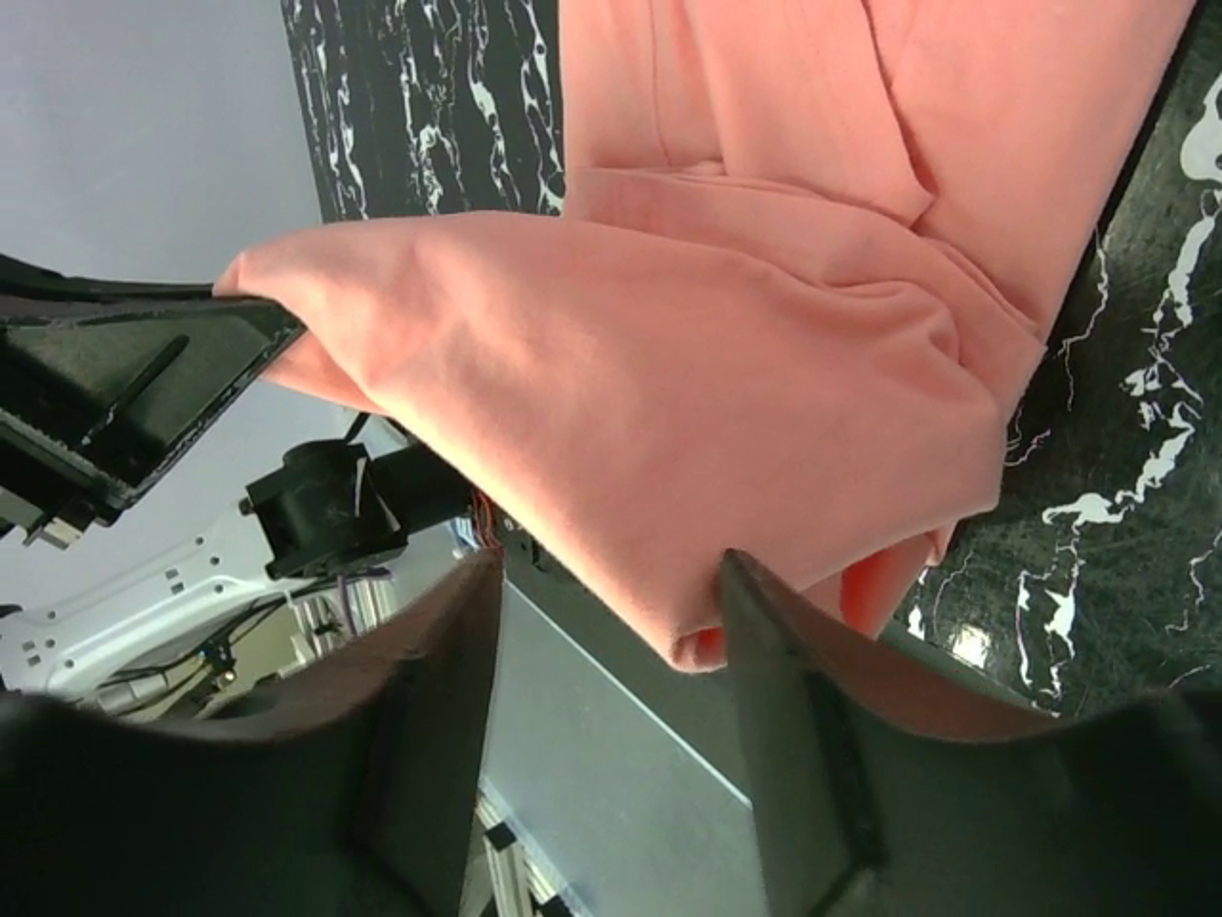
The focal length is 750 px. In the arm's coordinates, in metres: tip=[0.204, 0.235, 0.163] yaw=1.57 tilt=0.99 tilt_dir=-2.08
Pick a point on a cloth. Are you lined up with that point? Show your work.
Cloth: at (766, 344)
Going straight down, the gripper lands at: (750, 504)
Error right in the picture: about -0.030 m (measured in the arm's xy plane; from this camera angle, the point appears right of the landing spot)
Error up in the picture: about 0.024 m
Picture right, in the arm's axes = (cos(yaw), sin(yaw)) = (cos(1.57), sin(1.57)) = (0.001, 1.000)
Picture up, in the arm's axes = (-sin(yaw), cos(yaw)) = (-1.000, 0.001)
Move = error right * picture right + error up * picture up = -0.030 * (0.001, 1.000) + 0.024 * (-1.000, 0.001) = (-0.024, -0.030) m
Goal = tip + move = (0.204, 0.235) + (-0.024, -0.030) = (0.180, 0.205) m
Length of the move = sqrt((-0.024)^2 + (-0.030)^2) = 0.038 m
Lined up (within 0.02 m)? 0.038 >= 0.02, so no
